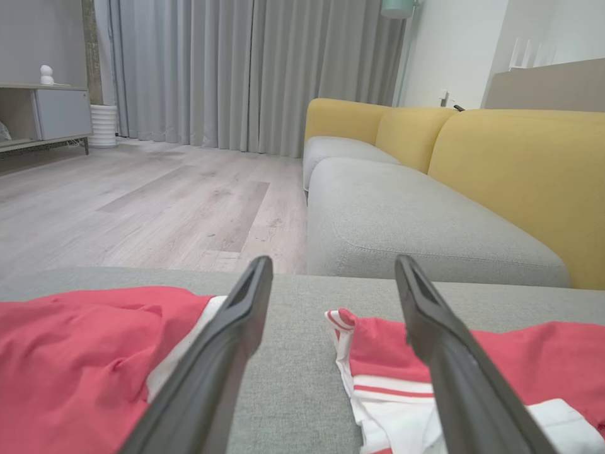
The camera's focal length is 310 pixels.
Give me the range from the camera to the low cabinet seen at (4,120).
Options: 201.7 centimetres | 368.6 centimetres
201.7 centimetres
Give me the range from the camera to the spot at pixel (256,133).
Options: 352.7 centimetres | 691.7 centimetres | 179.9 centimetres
352.7 centimetres
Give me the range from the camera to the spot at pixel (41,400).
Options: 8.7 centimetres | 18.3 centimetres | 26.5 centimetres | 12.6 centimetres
18.3 centimetres
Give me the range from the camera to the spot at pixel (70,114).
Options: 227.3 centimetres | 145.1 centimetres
227.3 centimetres
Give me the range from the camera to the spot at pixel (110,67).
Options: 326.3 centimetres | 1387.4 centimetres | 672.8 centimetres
326.3 centimetres
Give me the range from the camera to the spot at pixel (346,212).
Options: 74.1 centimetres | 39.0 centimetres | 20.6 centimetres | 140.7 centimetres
74.1 centimetres
